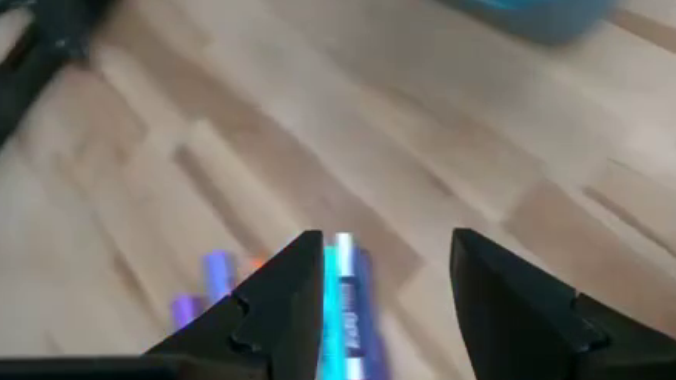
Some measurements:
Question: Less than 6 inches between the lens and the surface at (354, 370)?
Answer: nope

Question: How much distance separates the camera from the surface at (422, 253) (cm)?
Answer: 31.0

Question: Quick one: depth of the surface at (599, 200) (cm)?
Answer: 26.9

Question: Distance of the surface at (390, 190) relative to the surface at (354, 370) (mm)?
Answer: 113

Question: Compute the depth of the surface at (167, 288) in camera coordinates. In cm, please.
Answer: 40.1

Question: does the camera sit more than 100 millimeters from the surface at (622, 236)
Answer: yep

